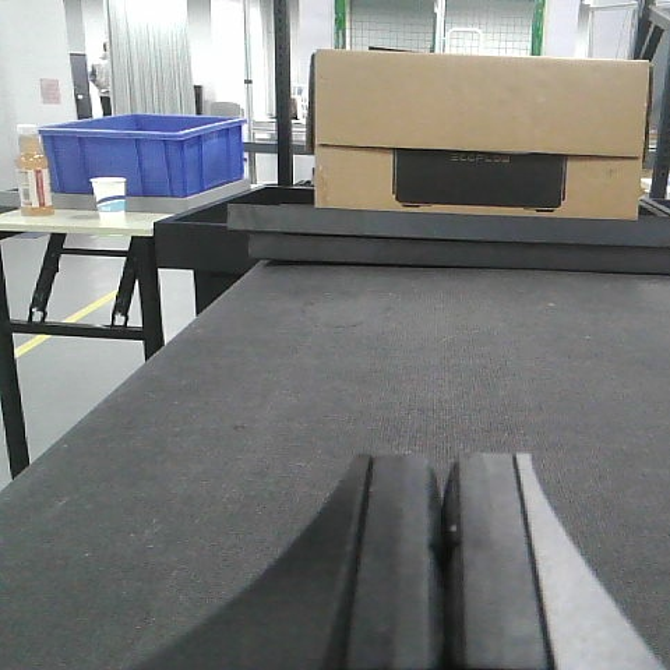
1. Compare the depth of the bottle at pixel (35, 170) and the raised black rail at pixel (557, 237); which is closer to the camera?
the raised black rail
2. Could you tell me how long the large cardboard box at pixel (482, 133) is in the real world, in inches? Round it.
18 inches
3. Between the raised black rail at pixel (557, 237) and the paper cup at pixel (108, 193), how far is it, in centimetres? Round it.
93 centimetres
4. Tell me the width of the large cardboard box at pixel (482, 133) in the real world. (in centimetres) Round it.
21 centimetres
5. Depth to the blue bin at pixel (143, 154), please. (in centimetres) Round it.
143 centimetres
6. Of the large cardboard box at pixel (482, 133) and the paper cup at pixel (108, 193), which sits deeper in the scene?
the paper cup
